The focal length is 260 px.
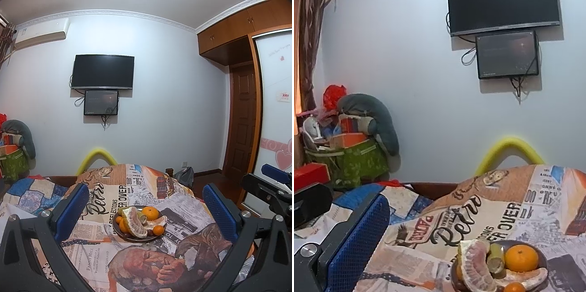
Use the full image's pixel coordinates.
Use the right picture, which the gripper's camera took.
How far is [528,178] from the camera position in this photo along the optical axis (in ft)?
2.773

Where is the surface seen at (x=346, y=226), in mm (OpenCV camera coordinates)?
(-38, 32, 94)

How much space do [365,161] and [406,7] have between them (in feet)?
3.867

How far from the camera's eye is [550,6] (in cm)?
130.1

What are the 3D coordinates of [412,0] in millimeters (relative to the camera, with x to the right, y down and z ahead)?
(-256, -1076, 1712)

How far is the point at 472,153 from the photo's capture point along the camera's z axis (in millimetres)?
1828

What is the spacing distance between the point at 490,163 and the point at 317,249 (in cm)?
172.5

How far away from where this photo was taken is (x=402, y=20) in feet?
5.844

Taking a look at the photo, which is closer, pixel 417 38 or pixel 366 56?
pixel 417 38

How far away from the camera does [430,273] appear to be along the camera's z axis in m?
0.499

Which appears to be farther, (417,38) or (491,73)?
(417,38)

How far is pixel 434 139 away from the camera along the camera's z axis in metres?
1.914

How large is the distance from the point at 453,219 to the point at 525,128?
1.099m

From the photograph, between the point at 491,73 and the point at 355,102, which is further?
the point at 355,102

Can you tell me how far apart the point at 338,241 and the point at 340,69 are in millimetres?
2324

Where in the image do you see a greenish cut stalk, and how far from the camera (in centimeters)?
[496, 262], 42.4 centimeters

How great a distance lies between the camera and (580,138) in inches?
59.29

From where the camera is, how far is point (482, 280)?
40.9 cm
